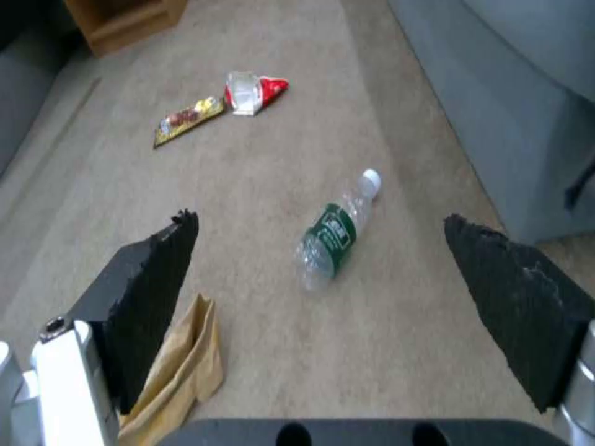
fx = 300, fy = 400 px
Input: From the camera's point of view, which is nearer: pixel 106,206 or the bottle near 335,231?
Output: Going with the bottle near 335,231.
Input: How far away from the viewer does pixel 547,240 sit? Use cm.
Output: Pixel 547,240 sits about 38cm away.
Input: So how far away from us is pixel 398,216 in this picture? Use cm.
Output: I'd say 47cm.
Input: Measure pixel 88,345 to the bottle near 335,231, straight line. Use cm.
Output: About 36cm apart.
